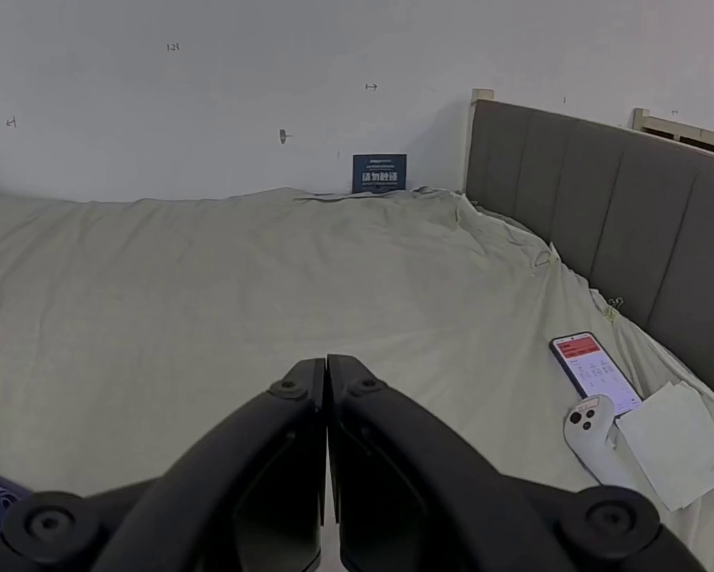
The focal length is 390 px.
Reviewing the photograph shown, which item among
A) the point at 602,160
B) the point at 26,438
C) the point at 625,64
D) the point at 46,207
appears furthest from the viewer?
the point at 625,64

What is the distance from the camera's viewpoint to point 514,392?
477 millimetres

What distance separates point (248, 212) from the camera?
3.300 ft

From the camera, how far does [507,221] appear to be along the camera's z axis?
88.1 centimetres

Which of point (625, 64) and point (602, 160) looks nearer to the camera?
point (602, 160)

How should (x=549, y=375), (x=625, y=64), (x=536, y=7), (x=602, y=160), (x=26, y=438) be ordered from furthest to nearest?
(x=625, y=64) > (x=536, y=7) > (x=602, y=160) > (x=549, y=375) > (x=26, y=438)

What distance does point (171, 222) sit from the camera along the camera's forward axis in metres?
0.918

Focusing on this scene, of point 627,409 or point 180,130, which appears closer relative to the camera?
point 627,409

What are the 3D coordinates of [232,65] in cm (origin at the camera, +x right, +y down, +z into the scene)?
(-36.7, -62.9, 98.1)

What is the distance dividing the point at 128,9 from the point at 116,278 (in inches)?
33.18

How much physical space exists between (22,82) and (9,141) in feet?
0.726

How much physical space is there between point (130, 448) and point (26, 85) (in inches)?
49.50

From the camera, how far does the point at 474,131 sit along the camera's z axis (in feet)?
3.517

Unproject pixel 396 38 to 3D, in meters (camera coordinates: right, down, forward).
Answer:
(0.130, -0.732, 1.016)

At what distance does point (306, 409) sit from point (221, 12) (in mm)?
1196

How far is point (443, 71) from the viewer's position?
1089mm

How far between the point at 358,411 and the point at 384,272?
2.134 ft

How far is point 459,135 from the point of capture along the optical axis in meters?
1.202

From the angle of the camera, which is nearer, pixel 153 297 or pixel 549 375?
pixel 549 375

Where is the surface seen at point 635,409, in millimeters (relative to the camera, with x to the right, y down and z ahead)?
(349, 177, 416)

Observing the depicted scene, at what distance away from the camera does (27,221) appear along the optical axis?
82.5cm

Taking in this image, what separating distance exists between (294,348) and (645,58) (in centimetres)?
172.5

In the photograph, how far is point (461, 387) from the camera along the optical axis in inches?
19.23
